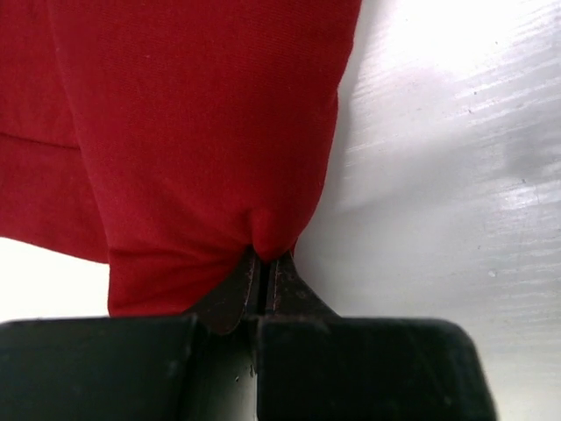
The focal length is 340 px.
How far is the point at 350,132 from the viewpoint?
0.131 meters

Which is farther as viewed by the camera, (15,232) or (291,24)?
(15,232)

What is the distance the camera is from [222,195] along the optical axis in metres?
0.111

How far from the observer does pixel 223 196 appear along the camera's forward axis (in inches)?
4.35

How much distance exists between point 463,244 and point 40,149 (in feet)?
0.645

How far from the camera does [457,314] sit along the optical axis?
0.142 metres

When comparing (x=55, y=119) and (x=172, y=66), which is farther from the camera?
(x=55, y=119)

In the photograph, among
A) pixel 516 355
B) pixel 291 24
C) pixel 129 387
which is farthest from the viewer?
pixel 516 355

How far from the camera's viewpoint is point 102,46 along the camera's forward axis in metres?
0.102

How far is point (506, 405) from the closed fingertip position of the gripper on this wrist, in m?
0.124

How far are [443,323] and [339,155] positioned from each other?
10.6 cm

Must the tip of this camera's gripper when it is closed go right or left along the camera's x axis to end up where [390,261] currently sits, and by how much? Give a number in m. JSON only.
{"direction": "right", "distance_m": 0.051}

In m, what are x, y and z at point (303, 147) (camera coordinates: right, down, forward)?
(0.006, -0.021, 0.108)

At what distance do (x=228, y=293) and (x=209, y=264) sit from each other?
0.041m

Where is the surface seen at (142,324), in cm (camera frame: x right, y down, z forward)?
(-1.4, 1.1, 3.4)

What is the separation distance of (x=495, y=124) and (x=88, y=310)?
23.9 centimetres

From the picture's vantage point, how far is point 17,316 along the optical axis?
244mm

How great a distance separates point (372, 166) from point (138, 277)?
102 mm

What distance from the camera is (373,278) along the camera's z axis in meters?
0.148

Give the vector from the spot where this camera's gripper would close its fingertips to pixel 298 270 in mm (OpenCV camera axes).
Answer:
(13, 9, 9)

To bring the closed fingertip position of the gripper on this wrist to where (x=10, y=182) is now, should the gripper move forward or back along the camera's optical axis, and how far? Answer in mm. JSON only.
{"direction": "forward", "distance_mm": 28}

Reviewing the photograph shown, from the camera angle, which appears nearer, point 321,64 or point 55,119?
point 321,64

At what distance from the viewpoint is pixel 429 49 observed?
0.372 feet

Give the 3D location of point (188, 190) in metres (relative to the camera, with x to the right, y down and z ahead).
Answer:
(-0.031, -0.008, 0.112)

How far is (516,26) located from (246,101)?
3.40 inches

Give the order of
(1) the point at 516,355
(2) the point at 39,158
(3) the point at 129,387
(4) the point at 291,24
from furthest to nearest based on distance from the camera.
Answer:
1. (2) the point at 39,158
2. (1) the point at 516,355
3. (4) the point at 291,24
4. (3) the point at 129,387

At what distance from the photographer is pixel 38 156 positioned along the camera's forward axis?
16.7cm
